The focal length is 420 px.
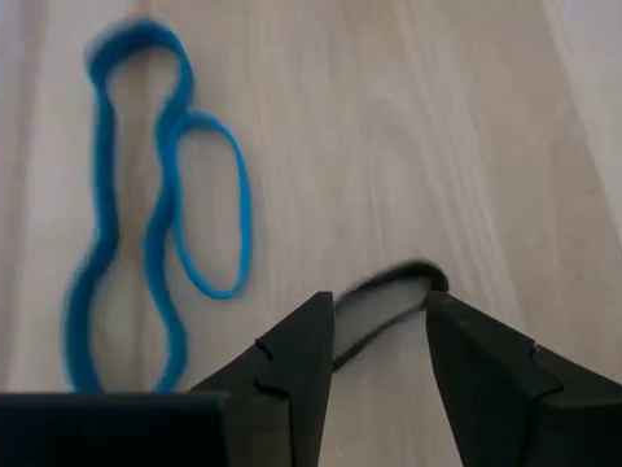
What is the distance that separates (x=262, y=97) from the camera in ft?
0.594

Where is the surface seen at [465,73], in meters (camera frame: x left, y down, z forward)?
(-0.068, -0.071, 0.180)

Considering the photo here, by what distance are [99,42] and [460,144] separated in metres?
0.160

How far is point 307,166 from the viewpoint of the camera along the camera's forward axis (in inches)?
6.68

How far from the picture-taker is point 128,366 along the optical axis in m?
0.149

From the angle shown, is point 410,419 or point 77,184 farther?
point 77,184

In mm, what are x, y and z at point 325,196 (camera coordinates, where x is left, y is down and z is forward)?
(-6, -15, 165)

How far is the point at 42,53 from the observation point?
19.3 centimetres

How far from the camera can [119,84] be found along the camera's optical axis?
7.33 inches

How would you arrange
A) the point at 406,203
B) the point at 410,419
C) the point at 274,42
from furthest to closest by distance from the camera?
the point at 274,42 > the point at 406,203 > the point at 410,419

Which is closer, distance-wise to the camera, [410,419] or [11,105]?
[410,419]

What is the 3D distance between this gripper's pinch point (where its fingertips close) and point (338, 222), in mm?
59

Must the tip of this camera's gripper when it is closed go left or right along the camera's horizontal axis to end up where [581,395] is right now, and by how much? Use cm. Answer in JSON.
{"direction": "right", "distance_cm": 2.0}

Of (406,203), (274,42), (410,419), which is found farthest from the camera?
(274,42)

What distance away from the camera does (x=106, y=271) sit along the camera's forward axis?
6.32 inches

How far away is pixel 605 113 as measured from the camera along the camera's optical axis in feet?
0.561

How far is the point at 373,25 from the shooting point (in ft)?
0.624

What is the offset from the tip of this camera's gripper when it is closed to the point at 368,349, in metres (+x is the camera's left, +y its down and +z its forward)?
(-0.003, 0.022, 0.039)

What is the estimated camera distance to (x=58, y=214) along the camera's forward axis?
169mm

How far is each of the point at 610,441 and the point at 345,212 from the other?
127mm

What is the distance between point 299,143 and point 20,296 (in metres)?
0.120

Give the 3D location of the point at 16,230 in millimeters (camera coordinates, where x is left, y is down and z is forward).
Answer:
(114, -1, 168)

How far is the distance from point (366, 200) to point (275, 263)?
0.043 meters

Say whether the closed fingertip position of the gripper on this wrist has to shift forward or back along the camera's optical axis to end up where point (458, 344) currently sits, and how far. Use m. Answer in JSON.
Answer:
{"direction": "back", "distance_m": 0.027}

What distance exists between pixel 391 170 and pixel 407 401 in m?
0.087

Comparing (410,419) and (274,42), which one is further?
(274,42)

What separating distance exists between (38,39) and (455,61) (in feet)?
0.618
